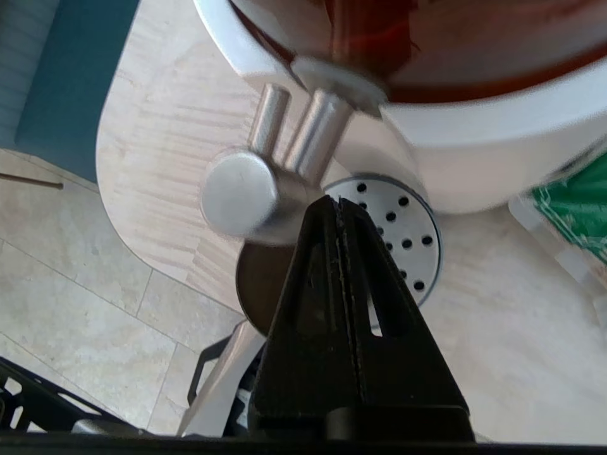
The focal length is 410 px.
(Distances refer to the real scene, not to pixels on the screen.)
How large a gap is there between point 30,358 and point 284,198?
198.5 centimetres

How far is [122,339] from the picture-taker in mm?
1471

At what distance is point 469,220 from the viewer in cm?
32.9

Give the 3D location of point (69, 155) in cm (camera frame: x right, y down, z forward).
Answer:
(-52.9, -16.4, 90.2)

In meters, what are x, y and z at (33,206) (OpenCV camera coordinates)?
(-1.155, -0.088, 1.699)

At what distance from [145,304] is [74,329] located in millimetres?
380

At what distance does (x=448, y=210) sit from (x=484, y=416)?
168mm

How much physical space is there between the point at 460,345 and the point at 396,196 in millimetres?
135

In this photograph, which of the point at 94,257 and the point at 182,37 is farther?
the point at 94,257

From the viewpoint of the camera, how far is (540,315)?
30.9 centimetres

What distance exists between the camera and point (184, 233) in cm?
42.6

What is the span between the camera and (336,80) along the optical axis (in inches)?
5.06

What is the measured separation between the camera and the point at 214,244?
41.3 centimetres

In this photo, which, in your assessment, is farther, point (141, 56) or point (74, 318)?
point (74, 318)

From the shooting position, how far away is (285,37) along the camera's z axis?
13.3 centimetres

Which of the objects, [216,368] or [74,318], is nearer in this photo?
[216,368]

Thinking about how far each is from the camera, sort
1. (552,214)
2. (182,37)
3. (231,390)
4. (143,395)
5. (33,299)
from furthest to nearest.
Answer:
(33,299) > (143,395) > (231,390) > (182,37) > (552,214)

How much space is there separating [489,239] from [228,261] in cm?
24.0

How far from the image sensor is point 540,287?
1.019ft

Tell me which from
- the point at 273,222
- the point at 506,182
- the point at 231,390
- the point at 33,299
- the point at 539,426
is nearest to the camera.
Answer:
the point at 273,222

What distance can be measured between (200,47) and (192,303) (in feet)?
3.51

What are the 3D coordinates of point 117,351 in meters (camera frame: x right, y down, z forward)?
(-0.691, 0.459, 1.478)

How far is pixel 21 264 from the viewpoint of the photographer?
1.71 meters
